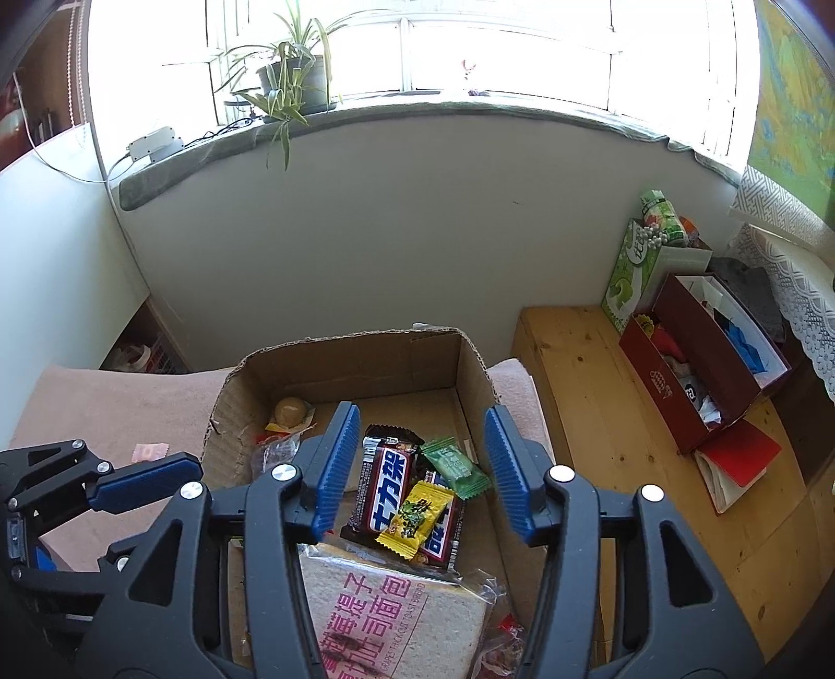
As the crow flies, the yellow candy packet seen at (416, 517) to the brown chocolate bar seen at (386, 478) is 32 millimetres.
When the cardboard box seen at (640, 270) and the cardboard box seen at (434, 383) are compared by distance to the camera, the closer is the cardboard box seen at (434, 383).
